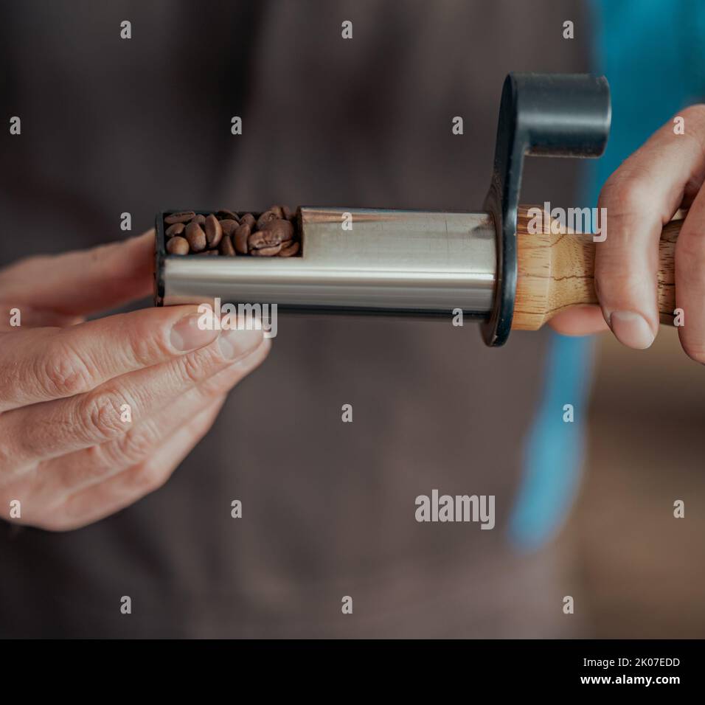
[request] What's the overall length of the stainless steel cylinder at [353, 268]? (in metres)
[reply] 0.113m
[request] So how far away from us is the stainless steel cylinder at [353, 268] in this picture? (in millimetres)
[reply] 336mm
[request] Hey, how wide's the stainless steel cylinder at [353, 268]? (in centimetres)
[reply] 3.4cm
